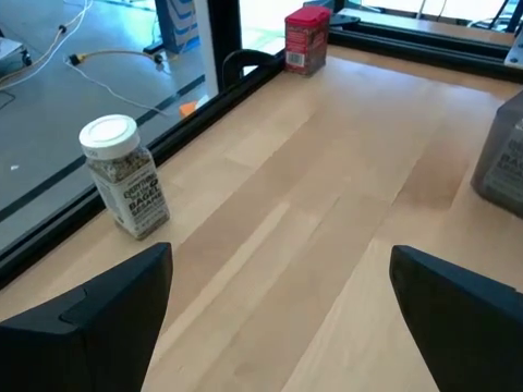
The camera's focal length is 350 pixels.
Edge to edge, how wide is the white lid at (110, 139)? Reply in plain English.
0.043 meters or so.

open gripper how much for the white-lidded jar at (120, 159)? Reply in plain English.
roughly 0.051 meters

